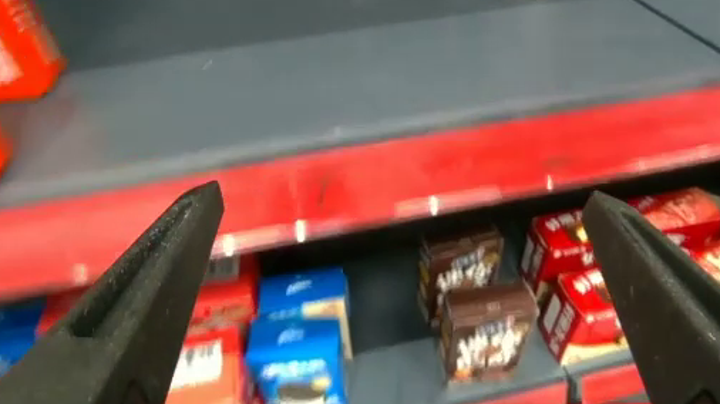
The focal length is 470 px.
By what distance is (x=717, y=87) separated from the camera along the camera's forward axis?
253 millimetres

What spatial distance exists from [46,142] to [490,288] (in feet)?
1.357

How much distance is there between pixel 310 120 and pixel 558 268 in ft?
1.393

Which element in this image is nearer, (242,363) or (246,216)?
(246,216)

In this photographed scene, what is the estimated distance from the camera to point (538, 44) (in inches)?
12.07

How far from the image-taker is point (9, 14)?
0.277 m

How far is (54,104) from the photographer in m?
0.290

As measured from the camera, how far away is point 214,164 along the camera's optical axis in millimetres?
238

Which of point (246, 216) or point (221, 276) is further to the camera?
point (221, 276)

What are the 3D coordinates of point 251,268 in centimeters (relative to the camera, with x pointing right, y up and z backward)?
(-12.2, -7.4, -51.9)

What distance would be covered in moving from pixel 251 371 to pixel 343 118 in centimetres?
32.1

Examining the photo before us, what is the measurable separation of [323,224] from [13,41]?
216 mm

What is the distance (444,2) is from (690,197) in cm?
45.0

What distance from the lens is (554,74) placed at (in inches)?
10.99

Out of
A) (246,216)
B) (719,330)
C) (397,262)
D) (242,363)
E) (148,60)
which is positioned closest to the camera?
(719,330)

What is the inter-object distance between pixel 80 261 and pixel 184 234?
0.620ft

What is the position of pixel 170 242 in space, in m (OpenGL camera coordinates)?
(-0.040, -0.009, -0.098)

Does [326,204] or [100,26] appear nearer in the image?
[326,204]

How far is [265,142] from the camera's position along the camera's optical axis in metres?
0.247

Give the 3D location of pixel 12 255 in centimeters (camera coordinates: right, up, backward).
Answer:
(-18.3, -2.8, -24.4)

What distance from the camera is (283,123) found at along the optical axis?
0.854 feet

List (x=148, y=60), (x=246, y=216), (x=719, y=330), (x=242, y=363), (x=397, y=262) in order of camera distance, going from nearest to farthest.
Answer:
(x=719, y=330)
(x=246, y=216)
(x=148, y=60)
(x=242, y=363)
(x=397, y=262)

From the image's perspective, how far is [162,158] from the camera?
24.2cm
